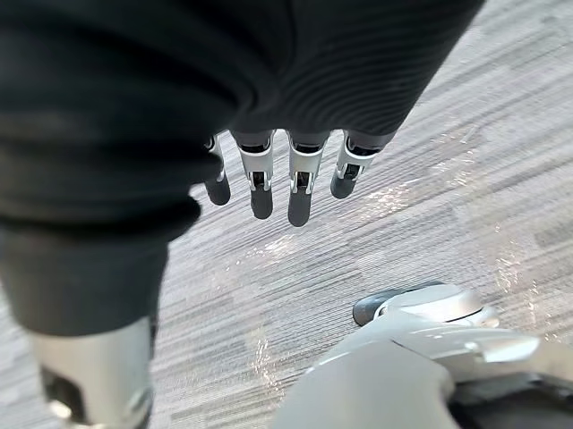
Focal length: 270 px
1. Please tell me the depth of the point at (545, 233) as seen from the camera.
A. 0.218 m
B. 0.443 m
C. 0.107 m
B
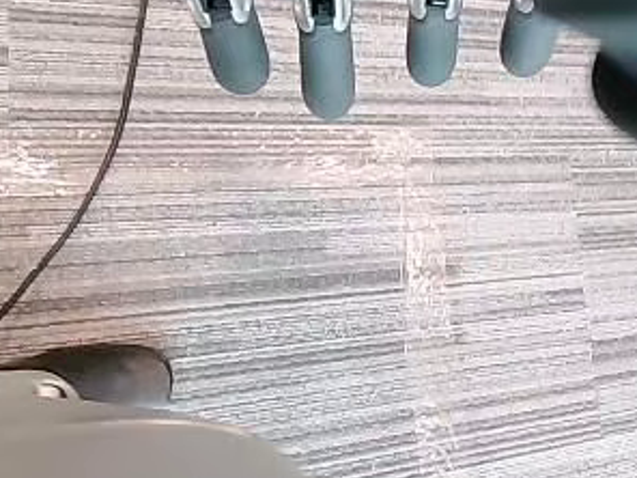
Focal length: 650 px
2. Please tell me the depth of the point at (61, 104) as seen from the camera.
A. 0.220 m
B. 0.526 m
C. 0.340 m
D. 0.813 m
B
